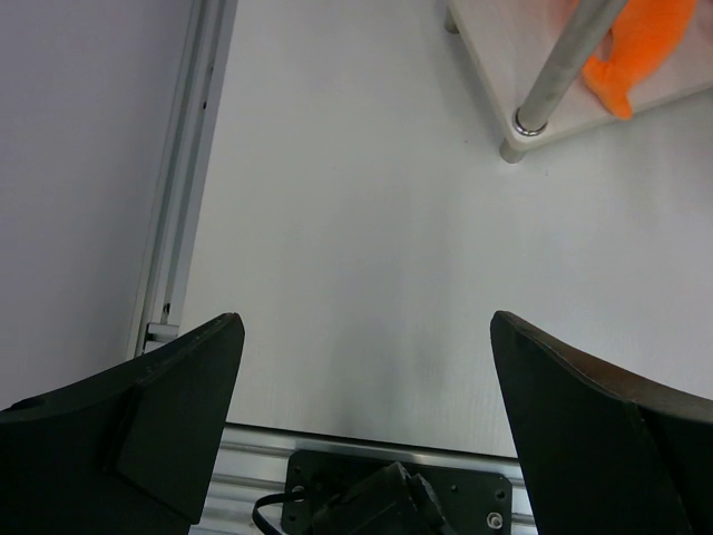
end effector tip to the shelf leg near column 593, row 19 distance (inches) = 9.1
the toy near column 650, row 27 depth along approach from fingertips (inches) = 11.8
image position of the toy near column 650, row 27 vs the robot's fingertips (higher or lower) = higher
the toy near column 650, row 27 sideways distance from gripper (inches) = 9.2 to the right
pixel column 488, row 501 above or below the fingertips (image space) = below
